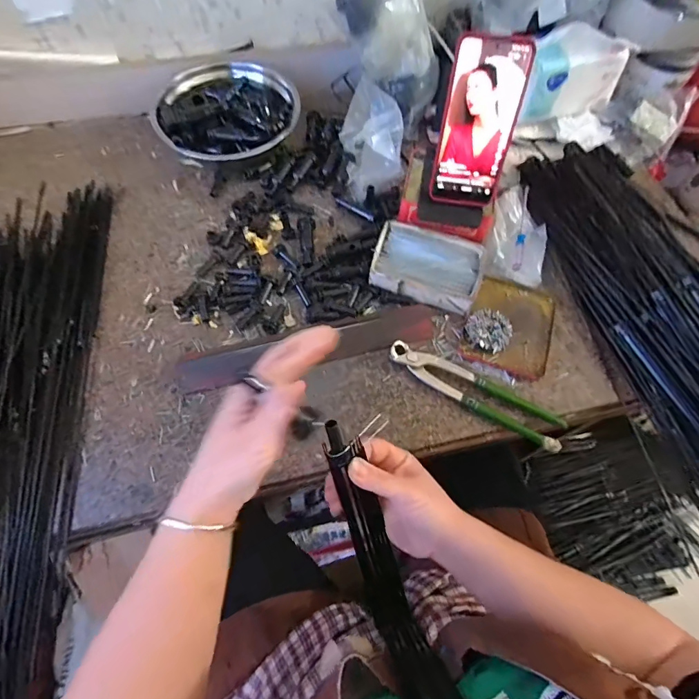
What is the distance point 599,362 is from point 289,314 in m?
0.37

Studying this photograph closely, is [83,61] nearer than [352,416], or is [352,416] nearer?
[352,416]

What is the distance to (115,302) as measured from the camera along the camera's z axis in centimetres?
49.8

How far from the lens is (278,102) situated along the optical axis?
61.2 cm

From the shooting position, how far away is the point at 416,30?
1.811 ft

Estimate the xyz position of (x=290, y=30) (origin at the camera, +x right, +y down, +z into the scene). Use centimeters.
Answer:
(-9.1, -49.2, 63.7)

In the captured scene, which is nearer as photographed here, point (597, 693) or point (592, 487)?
point (597, 693)

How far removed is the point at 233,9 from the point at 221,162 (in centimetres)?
24.8

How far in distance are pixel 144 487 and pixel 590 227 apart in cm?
60.5

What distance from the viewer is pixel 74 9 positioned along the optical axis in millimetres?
562

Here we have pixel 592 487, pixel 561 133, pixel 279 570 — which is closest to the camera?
pixel 279 570

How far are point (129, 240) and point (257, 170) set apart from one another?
198 millimetres

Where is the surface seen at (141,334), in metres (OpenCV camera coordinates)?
(-0.242, -0.017, 0.482)

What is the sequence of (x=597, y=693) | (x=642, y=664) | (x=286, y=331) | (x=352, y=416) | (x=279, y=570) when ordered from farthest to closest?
(x=279, y=570) > (x=286, y=331) > (x=352, y=416) > (x=642, y=664) > (x=597, y=693)

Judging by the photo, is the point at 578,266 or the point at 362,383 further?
the point at 578,266

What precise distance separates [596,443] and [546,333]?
0.78m

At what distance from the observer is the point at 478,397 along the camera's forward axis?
464 mm

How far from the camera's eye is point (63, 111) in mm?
683

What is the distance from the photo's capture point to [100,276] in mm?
511

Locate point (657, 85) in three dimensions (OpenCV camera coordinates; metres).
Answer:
(0.471, -0.404, 0.632)

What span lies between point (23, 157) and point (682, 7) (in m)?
0.98

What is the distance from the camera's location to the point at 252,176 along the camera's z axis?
58.7 cm

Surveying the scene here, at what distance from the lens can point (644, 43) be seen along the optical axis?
1.992ft
